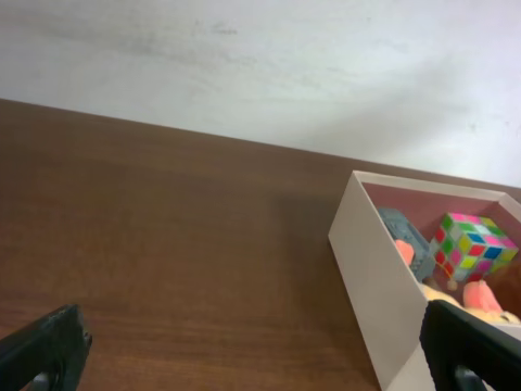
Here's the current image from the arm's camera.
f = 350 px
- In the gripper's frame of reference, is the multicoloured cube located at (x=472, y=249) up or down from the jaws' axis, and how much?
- Move 0.142 m down.
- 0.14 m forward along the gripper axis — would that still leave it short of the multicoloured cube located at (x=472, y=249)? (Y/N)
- Y.
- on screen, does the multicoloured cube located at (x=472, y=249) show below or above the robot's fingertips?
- The multicoloured cube located at (x=472, y=249) appears above the robot's fingertips in the photo.
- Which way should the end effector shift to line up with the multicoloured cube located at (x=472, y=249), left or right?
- Going by the photo, right.
